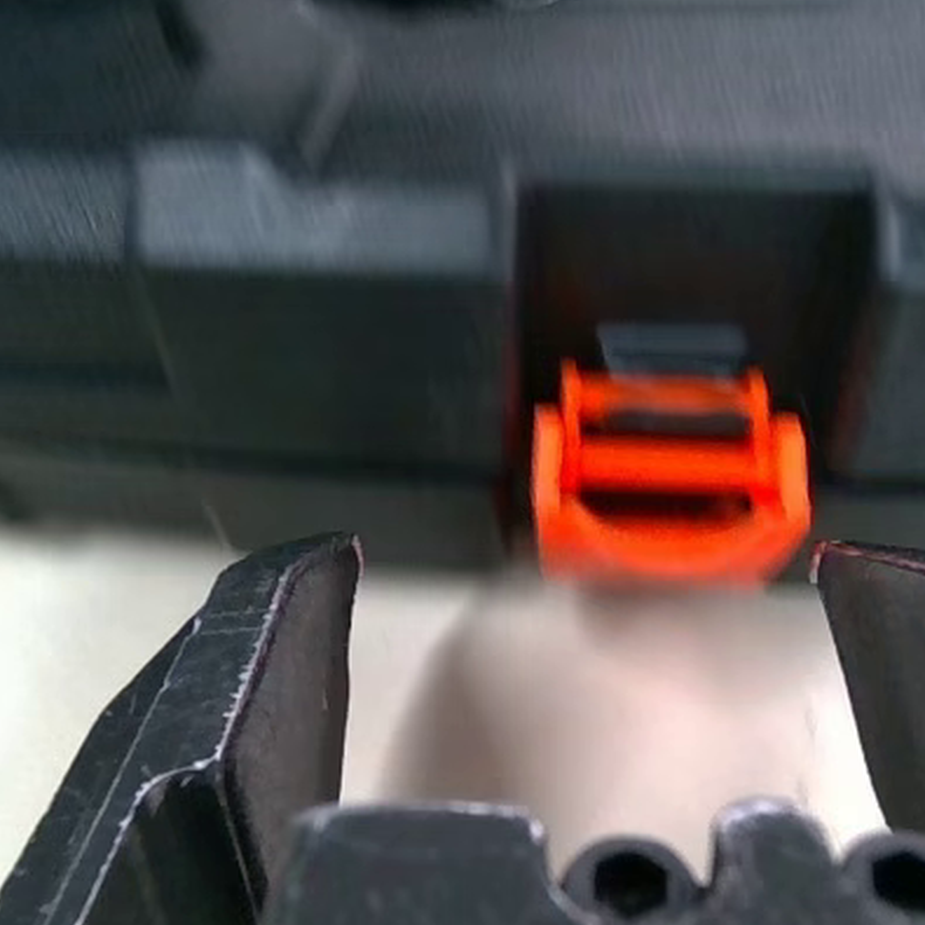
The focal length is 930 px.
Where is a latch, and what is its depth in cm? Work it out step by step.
Location: (670, 478)
Opposite edges: (533, 469), (809, 480)
Size in pixels = √((809 − 533)² + (480 − 469)²) = 276 px
Actual size ≈ 2.8 cm
Depth = focal length × actual size / size in pixels = 930 × 2.8 / 276 = 9.4 cm
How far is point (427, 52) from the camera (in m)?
0.10
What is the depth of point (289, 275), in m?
0.09
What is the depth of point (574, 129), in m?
0.09
